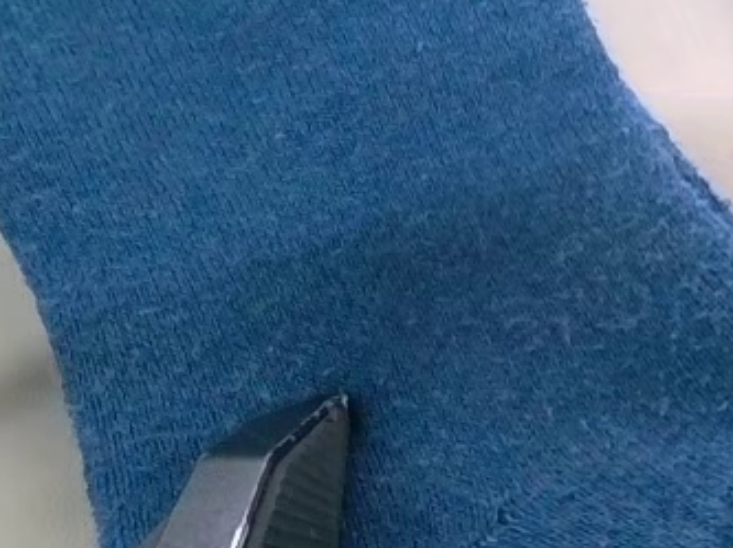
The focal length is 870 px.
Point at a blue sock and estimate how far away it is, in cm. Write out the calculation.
Location: (300, 130)
Edges: (78, 432), (708, 193)
Size in pixels = sqrt((708 - 78)^2 + (432 - 193)^2) = 674 px
Physical size ≈ 8.1 cm
Distance from the camera = focal length * physical size / size in pixels = 870 * 8.1 / 674 = 10.5 cm
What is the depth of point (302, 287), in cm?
10.1
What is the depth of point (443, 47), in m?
0.111
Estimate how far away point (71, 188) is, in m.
0.102
